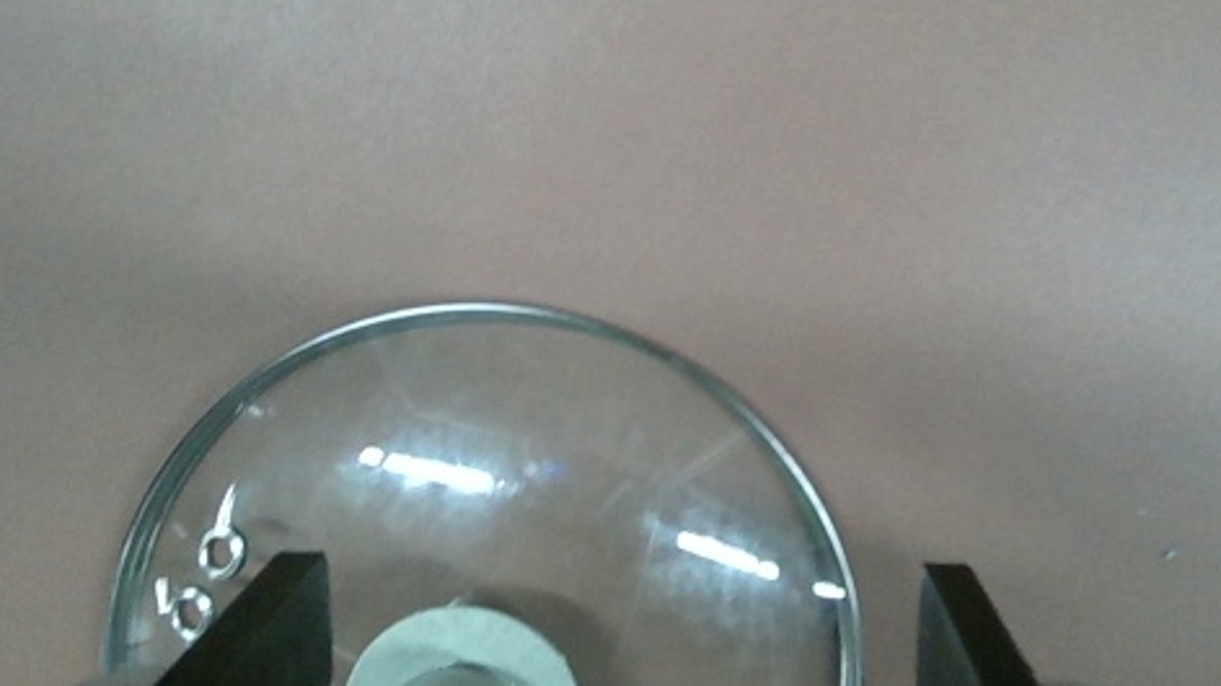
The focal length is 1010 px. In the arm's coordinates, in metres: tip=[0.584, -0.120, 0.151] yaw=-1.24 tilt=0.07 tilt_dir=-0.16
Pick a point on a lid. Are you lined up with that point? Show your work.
Lid: pixel (529, 477)
Going straight down, the gripper lands at: (642, 418)
Error right in the picture ≈ -0.036 m
Error up in the picture ≈ -0.018 m
Picture right, in the arm's axes = (cos(yaw), sin(yaw)) = (cos(-1.24), sin(-1.24)) = (0.325, -0.946)
Picture up, in the arm's axes = (-sin(yaw), cos(yaw)) = (0.946, 0.325)
Move = error right × picture right + error up × picture up = -0.036 × (0.325, -0.946) + (-0.018) × (0.946, 0.325) = (-0.029, 0.028) m
Goal = tip + move = (0.584, -0.120) + (-0.029, 0.028) = (0.555, -0.092) m
Distance to move = √((-0.029)² + 0.028²) = 0.040 m
Lined up (within 0.02 m)? 0.040 ≥ 0.02, so no
